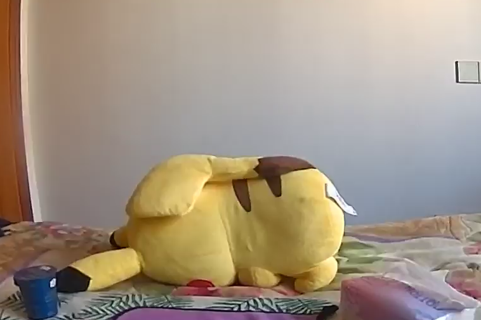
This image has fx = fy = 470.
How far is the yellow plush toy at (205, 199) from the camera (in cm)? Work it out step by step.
True size ≈ 21.4 cm
Edges: (205, 155), (206, 279)
Size in the image = sqrt((206 - 205)^2 + (279 - 155)^2) = 124 px
Depth = focal length * true size / size in the image = 470 * 21.4 / 124 = 81.1 cm
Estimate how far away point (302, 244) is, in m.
0.759
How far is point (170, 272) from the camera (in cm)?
76.1
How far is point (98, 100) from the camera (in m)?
1.796
